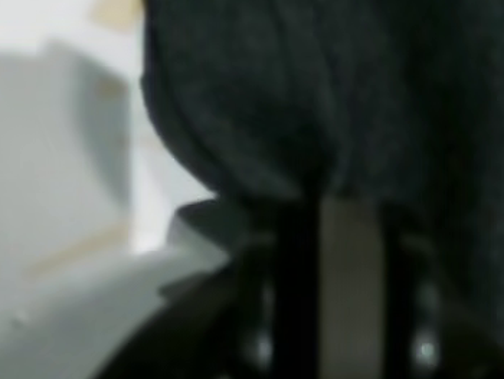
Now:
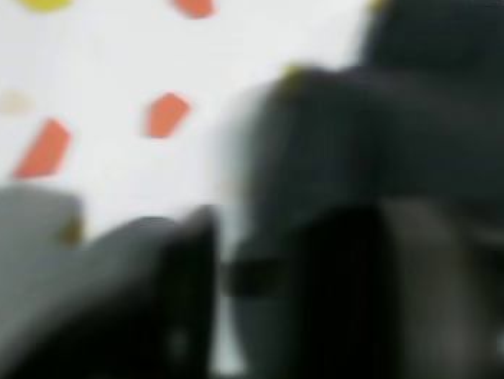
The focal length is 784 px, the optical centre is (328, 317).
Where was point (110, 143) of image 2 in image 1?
out of view
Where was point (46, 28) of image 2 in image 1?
out of view
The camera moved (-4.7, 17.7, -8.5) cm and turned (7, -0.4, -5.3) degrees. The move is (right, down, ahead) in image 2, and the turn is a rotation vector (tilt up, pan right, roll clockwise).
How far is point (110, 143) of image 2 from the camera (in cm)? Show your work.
Same point in image 1: out of view, so can't triangulate
Depth by eye: about 15.4 cm
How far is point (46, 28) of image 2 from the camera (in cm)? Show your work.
Same point in image 1: out of view, so can't triangulate
Depth by eye: about 15.7 cm
